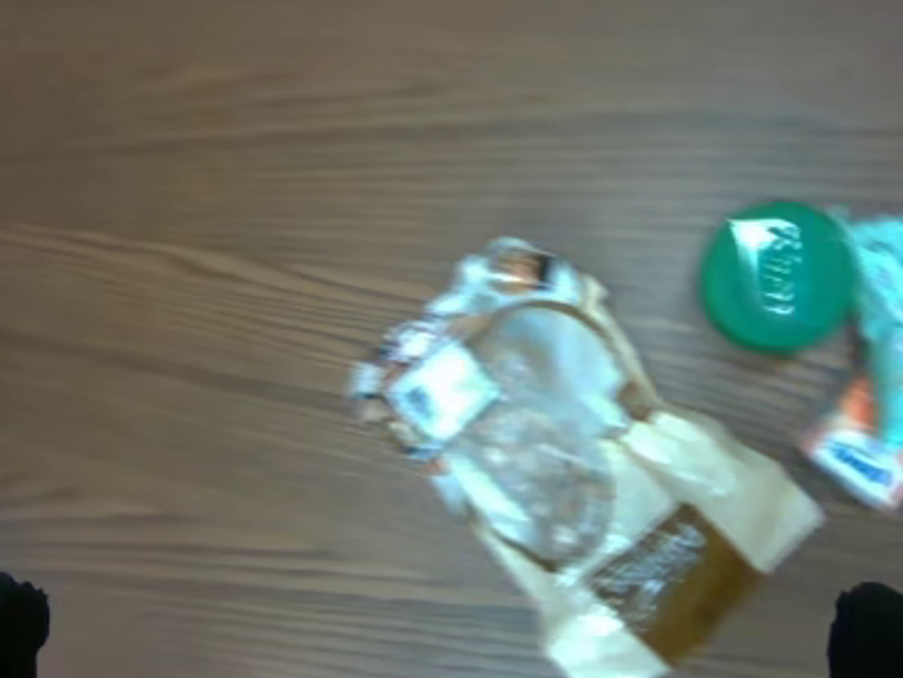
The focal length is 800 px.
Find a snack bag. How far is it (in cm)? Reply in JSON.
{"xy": [632, 514], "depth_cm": 39.9}
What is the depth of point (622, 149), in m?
0.446
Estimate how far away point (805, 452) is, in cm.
40.1
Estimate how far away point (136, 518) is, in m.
0.503
